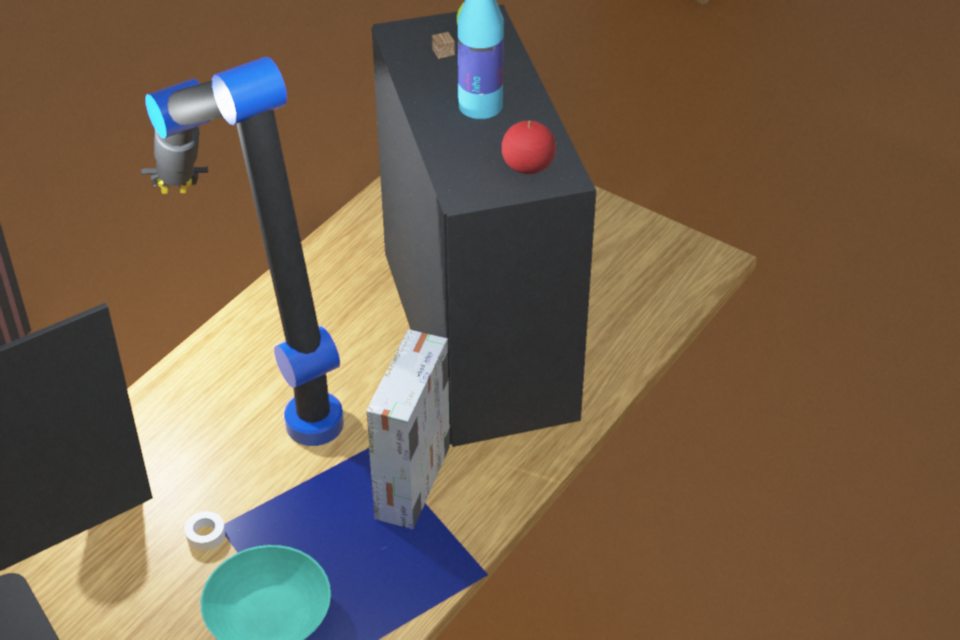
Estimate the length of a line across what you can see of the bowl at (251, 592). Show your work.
True size ≈ 16.8 cm
Edges: (202, 592), (329, 592)
Apparent size = 329 − 202 = 127 px
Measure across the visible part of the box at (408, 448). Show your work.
True size ≈ 27.2 cm
Edges: (406, 334), (410, 527)
Apparent size = √((410 − 406)² + (527 − 334)²) = 193 px
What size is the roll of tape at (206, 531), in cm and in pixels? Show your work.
True size ≈ 5.4 cm
Edges: (185, 531), (224, 531)
Apparent size = 224 − 185 = 39 px
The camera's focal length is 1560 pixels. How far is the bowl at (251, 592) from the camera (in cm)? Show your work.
Distance from the camera = focal length × true size ÷ apparent size = 1560 × 16.8 ÷ 127 = 206.4 cm
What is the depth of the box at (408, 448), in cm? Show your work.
Distance from the camera = focal length × true size ÷ apparent size = 1560 × 27.2 ÷ 193 = 219.9 cm
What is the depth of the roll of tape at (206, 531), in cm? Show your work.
Distance from the camera = focal length × true size ÷ apparent size = 1560 × 5.4 ÷ 39 = 216.0 cm
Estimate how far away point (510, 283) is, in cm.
208.2
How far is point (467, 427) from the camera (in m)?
2.263
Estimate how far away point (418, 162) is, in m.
2.087
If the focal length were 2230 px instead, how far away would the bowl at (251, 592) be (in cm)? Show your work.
Distance from the camera = focal length × true size ÷ apparent size = 2230 × 16.8 ÷ 127 = 295.0 cm
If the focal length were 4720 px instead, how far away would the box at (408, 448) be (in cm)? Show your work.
Distance from the camera = focal length × true size ÷ apparent size = 4720 × 27.2 ÷ 193 = 665.2 cm
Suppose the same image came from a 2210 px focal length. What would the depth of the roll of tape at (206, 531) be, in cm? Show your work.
Distance from the camera = focal length × true size ÷ apparent size = 2210 × 5.4 ÷ 39 = 306.0 cm
